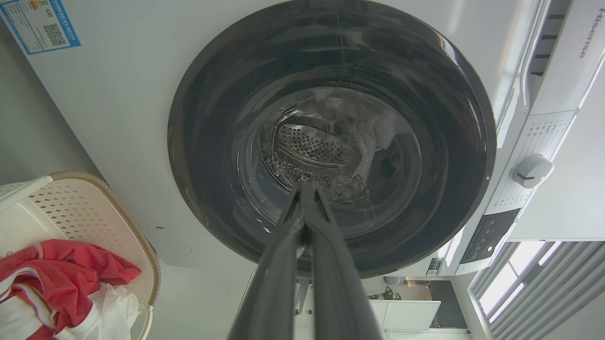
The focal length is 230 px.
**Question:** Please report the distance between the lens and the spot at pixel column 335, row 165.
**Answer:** 0.436m

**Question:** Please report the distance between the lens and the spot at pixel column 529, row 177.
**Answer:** 0.377m

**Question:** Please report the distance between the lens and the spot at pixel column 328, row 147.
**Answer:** 0.425m

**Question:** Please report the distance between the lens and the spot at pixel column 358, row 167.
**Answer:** 0.428m

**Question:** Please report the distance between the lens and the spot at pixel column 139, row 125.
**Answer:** 0.427m

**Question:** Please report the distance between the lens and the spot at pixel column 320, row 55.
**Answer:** 0.303m

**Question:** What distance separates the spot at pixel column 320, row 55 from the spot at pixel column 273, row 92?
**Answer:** 0.086m

